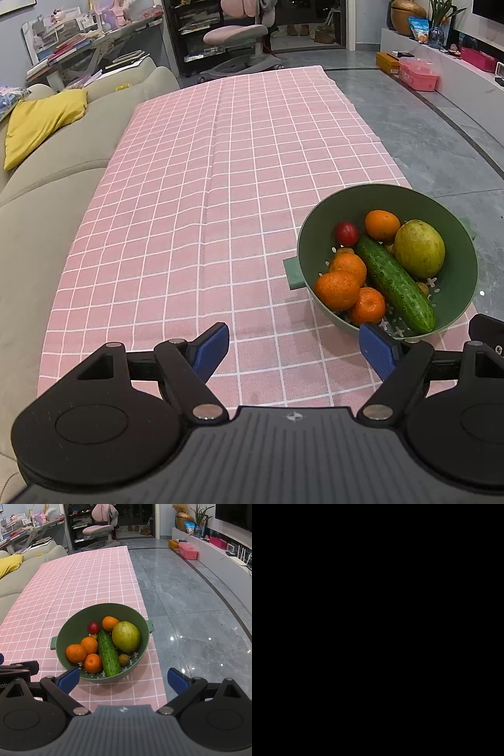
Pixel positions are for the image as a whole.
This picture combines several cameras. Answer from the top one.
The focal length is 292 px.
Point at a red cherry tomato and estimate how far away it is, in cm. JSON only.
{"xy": [347, 233], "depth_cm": 35.0}
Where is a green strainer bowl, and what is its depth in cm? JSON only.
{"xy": [315, 216], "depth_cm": 32.0}
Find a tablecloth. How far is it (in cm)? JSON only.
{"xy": [214, 175], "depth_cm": 49.7}
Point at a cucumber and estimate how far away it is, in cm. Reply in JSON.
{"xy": [395, 284], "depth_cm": 29.7}
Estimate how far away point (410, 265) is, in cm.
31.0
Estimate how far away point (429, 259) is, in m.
0.30
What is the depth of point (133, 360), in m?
0.09
